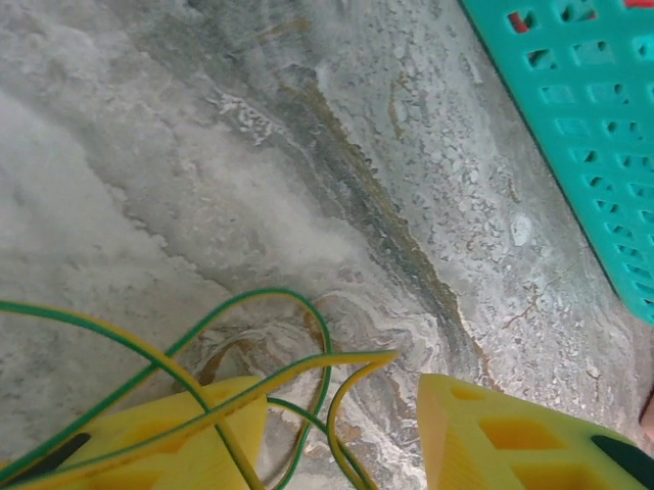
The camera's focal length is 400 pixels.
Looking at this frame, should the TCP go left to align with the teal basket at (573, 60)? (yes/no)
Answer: no
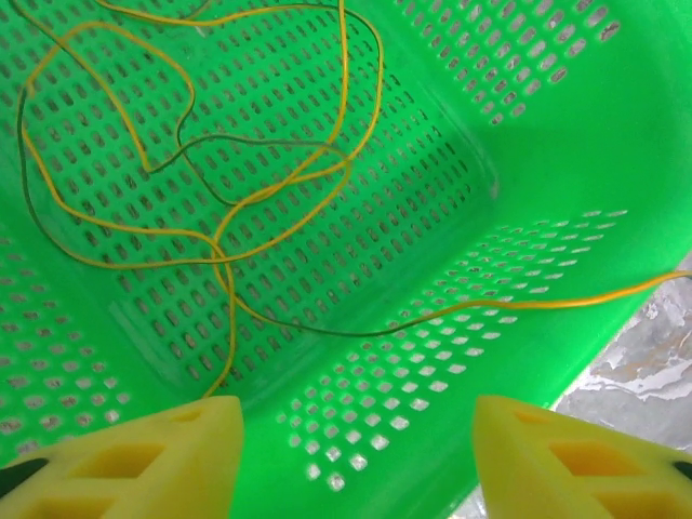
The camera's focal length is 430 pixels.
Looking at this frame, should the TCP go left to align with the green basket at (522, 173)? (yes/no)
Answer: no
